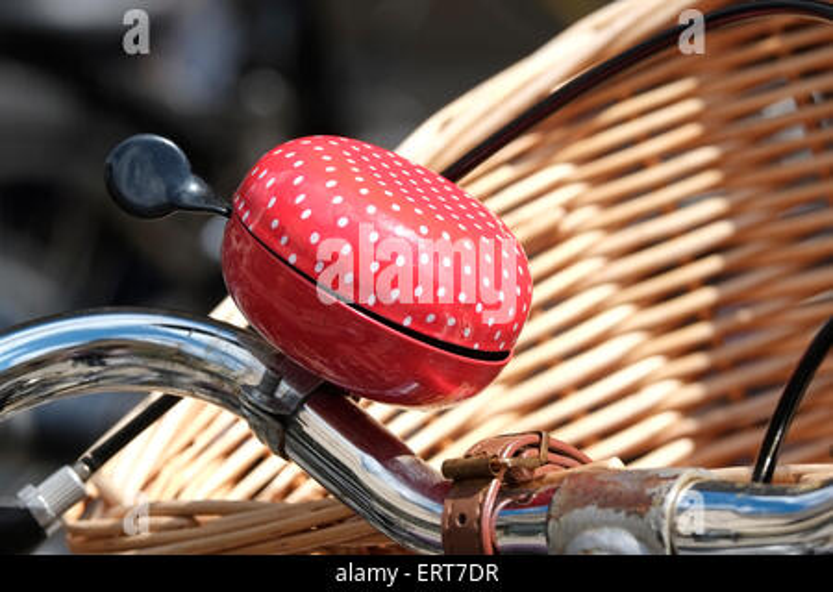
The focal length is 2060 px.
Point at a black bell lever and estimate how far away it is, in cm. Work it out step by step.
Position in the image: (158, 180)
Opposite edges: (108, 158), (230, 211)
Size in the image = sqrt((230 - 108)^2 + (211 - 158)^2) = 133 px
Physical size ≈ 3.1 cm
Depth = focal length * physical size / size in the image = 2060 * 3.1 / 133 = 48.0 cm
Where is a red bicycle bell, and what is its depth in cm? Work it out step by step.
Position in the image: (354, 261)
Opposite edges: (113, 150), (513, 339)
Size in the image = sqrt((513 - 113)^2 + (339 - 150)^2) = 442 px
Physical size ≈ 10.0 cm
Depth = focal length * physical size / size in the image = 2060 * 10.0 / 442 = 46.6 cm
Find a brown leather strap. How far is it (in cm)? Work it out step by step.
Position in the image: (489, 481)
Opposite edges: (443, 533), (547, 435)
Size in the image = sqrt((547 - 443)^2 + (533 - 435)^2) = 143 px
Physical size ≈ 3.1 cm
Depth = focal length * physical size / size in the image = 2060 * 3.1 / 143 = 44.7 cm
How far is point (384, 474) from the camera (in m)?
0.47
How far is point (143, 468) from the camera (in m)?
0.63
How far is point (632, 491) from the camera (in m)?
0.43
